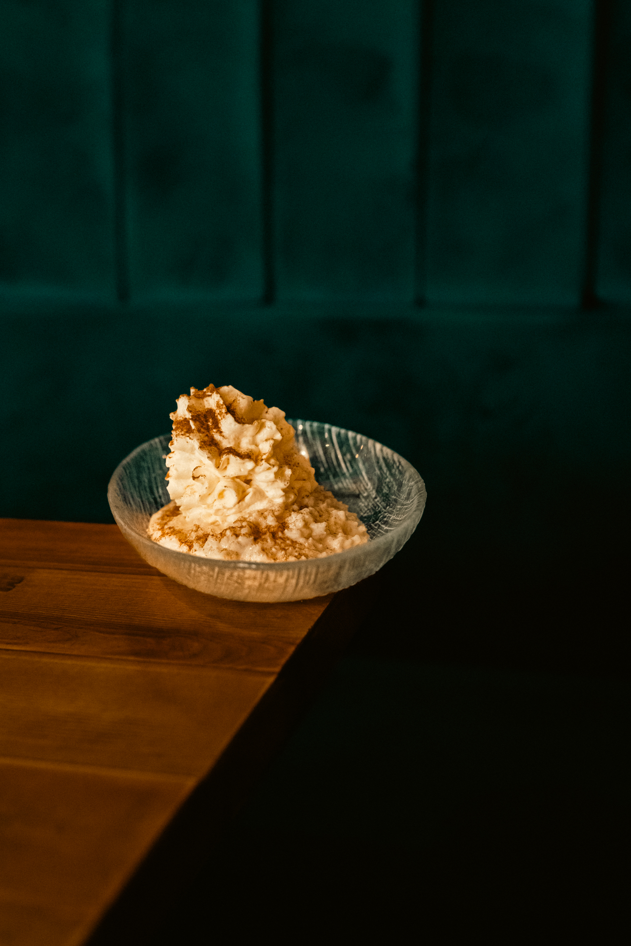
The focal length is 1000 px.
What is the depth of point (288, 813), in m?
0.65
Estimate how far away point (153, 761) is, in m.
0.36
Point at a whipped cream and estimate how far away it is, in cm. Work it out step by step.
Location: (246, 486)
Edge pixels: (170, 416), (331, 552)
Size in the image = √((331 - 170)² + (552 - 416)²) = 211 px
True size ≈ 10.1 cm
Distance = focal length × true size / size in the image = 1000 × 10.1 / 211 = 47.9 cm
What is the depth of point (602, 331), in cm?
64.5
